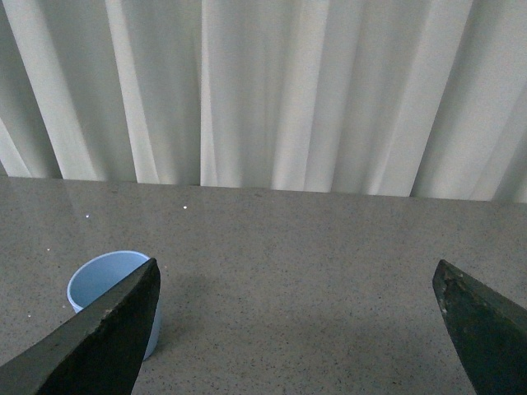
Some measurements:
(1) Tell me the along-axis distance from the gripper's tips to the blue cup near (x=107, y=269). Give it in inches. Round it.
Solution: About 7 in.
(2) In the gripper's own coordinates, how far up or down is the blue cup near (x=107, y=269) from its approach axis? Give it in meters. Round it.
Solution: 0.16 m down.
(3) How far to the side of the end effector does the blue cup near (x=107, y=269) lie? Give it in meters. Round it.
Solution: 0.17 m to the left.
